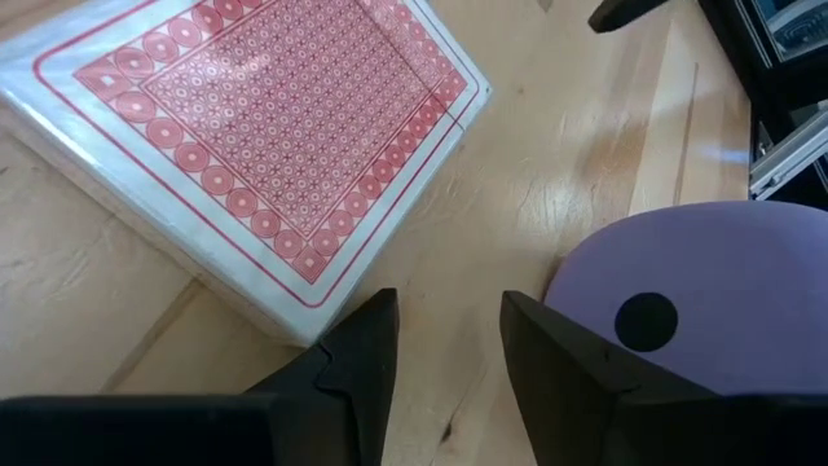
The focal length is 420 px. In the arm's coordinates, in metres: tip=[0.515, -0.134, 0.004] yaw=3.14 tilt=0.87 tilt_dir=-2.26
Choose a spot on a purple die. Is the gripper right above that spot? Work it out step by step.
Purple die: pixel (700, 311)
Spot straight below the gripper: (428, 313)
Gap right in the picture ~ 0.043 m
Gap up in the picture ~ -0.001 m
Picture right, in the arm's axes = (cos(yaw), sin(yaw)) = (cos(3.14), sin(3.14)) = (-1.000, 0.002)
Picture up, in the arm's axes = (-sin(yaw), cos(yaw)) = (-0.002, -1.000)
Move = gap right * picture right + gap up * picture up = 0.043 * (-1.000, 0.002) + (-0.001) * (-0.002, -1.000) = (-0.043, 0.001) m
Goal = tip + move = (0.515, -0.134) + (-0.043, 0.001) = (0.472, -0.133) m
Length of the move = sqrt((-0.043)**2 + 0.001**2) = 0.043 m
Lined up (within 0.02 m)? 0.043 >= 0.02, so no
